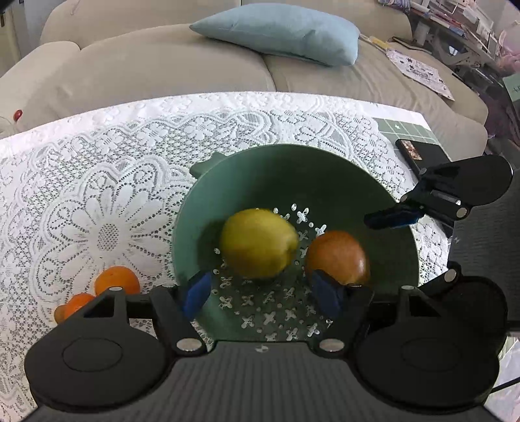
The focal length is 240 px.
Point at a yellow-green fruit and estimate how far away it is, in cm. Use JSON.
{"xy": [259, 243], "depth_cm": 19.1}
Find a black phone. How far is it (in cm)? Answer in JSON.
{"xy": [421, 155], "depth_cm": 37.1}
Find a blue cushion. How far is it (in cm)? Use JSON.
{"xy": [269, 28], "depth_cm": 47.2}
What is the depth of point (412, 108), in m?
0.55
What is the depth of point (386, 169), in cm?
34.9
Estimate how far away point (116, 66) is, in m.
0.45
